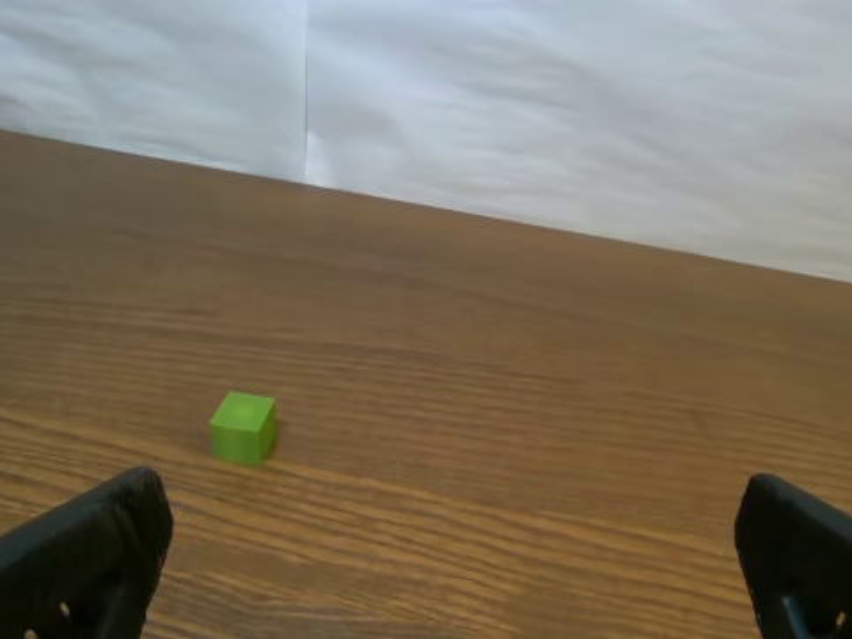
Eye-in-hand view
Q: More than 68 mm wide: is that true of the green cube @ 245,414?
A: no
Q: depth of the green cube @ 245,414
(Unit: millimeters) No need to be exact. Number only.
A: 312
